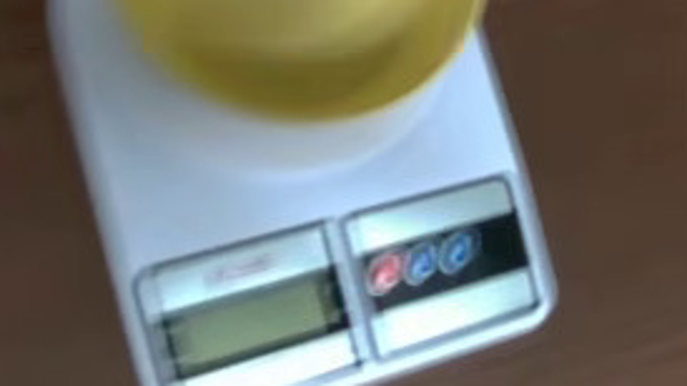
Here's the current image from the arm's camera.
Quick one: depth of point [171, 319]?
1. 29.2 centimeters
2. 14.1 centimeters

1.

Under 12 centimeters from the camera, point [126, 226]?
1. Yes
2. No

2.

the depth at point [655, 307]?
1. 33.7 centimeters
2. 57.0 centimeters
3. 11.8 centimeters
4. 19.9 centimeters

1.

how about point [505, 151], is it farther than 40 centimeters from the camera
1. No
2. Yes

1.

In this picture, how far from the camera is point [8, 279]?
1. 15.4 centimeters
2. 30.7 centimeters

2.

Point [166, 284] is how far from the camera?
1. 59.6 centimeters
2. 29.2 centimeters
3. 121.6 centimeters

2.

